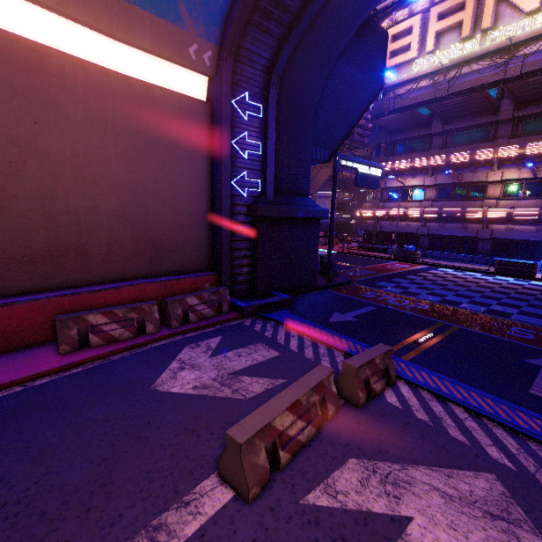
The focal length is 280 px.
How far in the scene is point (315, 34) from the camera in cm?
1078

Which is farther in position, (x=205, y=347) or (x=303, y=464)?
(x=205, y=347)

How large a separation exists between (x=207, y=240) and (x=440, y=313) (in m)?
9.93

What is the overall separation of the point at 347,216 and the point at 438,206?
1447 inches

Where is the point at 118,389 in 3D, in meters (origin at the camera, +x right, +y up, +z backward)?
(-3.22, -2.50, -5.89)

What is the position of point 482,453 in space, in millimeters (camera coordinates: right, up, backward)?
(3433, -2968, -4583)

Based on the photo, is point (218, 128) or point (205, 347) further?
point (218, 128)

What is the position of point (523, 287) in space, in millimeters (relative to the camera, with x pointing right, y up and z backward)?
(15088, -990, -17000)

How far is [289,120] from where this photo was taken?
12.3m

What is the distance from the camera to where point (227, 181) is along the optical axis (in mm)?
10563

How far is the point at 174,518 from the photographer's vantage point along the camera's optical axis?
11.2 feet

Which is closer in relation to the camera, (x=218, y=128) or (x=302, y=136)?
(x=218, y=128)

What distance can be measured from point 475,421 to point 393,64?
32.3m

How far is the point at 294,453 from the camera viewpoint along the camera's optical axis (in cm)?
437

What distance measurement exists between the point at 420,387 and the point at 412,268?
59.2ft

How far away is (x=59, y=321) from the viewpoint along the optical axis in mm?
6948

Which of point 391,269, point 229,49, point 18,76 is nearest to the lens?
point 18,76

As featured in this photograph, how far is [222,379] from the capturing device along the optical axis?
637 cm

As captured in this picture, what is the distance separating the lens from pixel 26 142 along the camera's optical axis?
279 inches

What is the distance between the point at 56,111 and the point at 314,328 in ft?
31.5

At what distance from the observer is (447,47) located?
2425 centimetres

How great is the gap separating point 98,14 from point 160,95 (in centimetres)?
225

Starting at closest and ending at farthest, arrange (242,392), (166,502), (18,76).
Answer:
(166,502) → (242,392) → (18,76)
